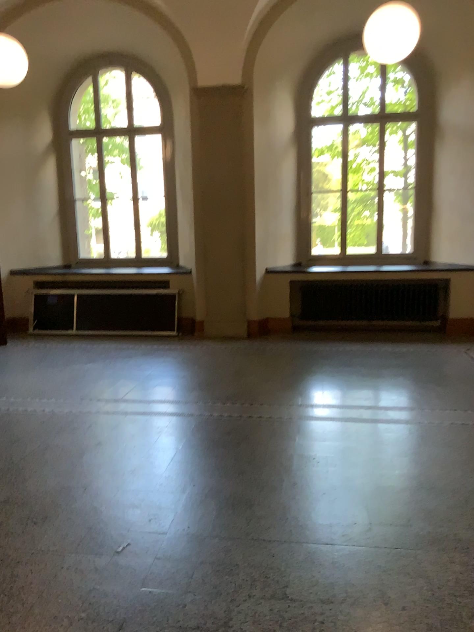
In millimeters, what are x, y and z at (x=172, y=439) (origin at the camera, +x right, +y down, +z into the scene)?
(-446, 921, 3709)

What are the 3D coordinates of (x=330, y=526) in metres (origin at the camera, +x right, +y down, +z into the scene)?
(0.47, 1.07, 2.59)

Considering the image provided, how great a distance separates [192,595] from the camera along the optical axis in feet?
7.02

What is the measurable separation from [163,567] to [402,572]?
3.39 feet

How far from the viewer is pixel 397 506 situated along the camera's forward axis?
2758 millimetres

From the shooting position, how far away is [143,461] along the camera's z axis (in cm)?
336

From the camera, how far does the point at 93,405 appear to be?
4.44m

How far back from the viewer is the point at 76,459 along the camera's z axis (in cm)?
340

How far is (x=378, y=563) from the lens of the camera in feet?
7.56

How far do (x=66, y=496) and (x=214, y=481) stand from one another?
0.84 meters

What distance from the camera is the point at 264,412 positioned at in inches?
166

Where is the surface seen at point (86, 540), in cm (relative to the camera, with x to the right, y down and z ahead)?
(-72, 111, 251)

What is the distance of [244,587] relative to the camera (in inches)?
85.7

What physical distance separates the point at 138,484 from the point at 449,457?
1938 millimetres

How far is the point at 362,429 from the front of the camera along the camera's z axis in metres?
3.81
